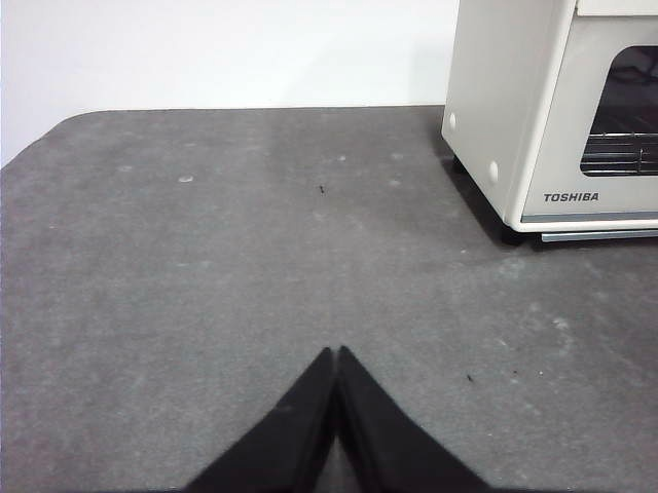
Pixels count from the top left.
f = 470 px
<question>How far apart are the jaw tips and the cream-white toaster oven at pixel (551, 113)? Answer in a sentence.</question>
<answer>Distance is 10.3 in.</answer>
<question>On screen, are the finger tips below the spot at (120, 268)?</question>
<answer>Yes.</answer>
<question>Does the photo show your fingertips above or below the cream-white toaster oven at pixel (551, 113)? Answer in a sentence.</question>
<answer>In the photo, the fingertips are below the cream-white toaster oven at pixel (551, 113).</answer>
